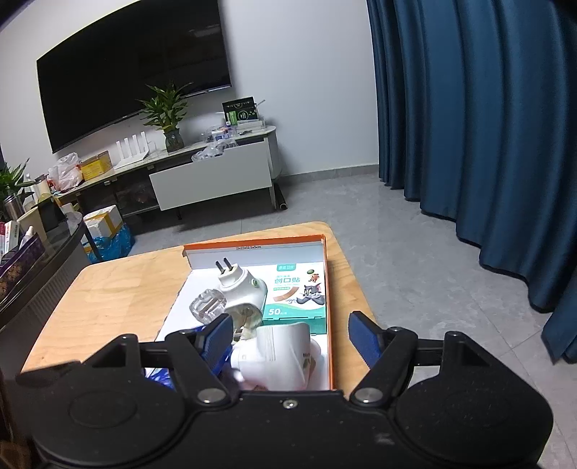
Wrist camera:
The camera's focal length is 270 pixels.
Estimate the distance from the camera to pixel (401, 95). I need it in centimeters. A rough figure will do.
124 cm.
Let me know the depth of pixel (459, 282). I need it in centimeters. A rough figure will do.
85 cm.
Which of pixel (204, 349) and pixel (448, 239) is the camera farther from?
Pixel (448, 239).
For this image, determine the depth of pixel (270, 41). I need it in centimeters. A rough figure will do.
126 cm.
Camera-to-pixel (387, 250) range in centimeters? A rough figure will do.
108 cm.
